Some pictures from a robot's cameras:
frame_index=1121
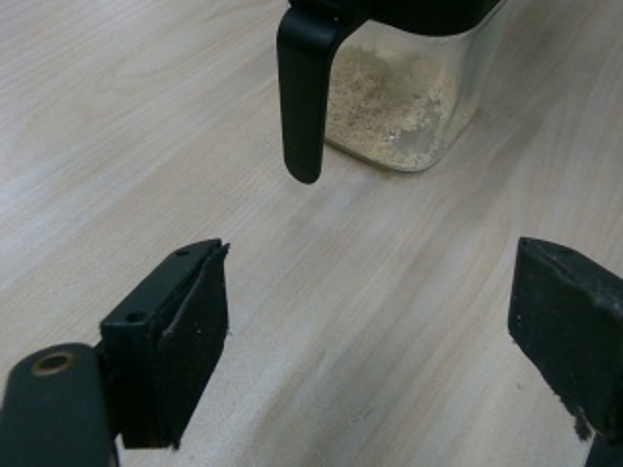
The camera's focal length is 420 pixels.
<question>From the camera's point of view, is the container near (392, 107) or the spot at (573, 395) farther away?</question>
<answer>The container near (392, 107).</answer>
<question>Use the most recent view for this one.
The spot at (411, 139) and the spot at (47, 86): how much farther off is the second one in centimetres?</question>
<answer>Approximately 5.9 cm.</answer>
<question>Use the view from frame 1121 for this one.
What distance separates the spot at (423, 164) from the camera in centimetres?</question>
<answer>Approximately 18.0 cm.</answer>
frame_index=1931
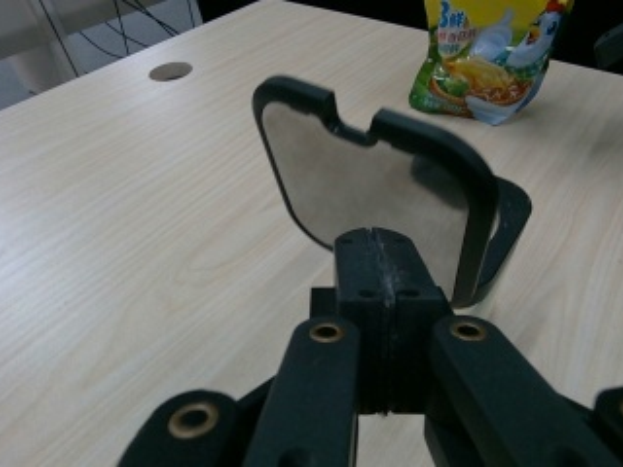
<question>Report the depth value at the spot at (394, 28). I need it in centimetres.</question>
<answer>Approximately 54.1 cm.</answer>
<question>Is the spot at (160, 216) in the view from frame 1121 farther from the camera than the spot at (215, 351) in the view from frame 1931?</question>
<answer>No.</answer>
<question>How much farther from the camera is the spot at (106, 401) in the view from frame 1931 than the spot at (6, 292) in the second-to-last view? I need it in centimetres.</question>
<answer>6.1 cm.</answer>
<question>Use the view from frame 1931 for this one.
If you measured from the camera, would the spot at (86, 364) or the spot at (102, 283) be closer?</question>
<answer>The spot at (86, 364).</answer>
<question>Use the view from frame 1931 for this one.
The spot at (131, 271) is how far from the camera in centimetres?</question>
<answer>Approximately 28.5 cm.</answer>
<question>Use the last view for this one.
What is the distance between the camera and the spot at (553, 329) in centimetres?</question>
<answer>Approximately 22.8 cm.</answer>
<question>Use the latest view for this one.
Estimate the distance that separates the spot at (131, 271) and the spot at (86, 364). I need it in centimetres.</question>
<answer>Approximately 6.6 cm.</answer>
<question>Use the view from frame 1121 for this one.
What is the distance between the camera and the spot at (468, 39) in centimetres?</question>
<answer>Approximately 13.7 cm.</answer>
